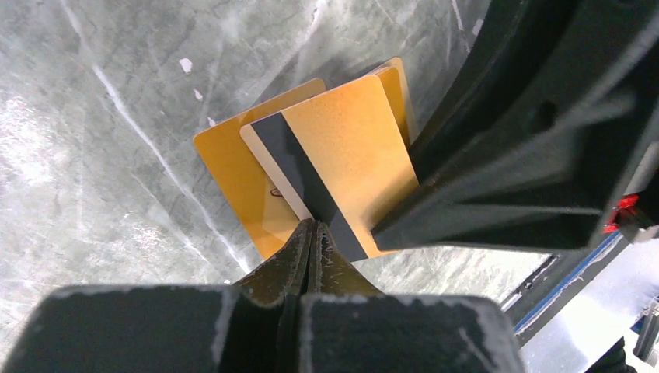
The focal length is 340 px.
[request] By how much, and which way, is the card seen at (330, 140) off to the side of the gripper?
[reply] 7 mm to the right
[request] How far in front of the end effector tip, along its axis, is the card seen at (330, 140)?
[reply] 9 mm
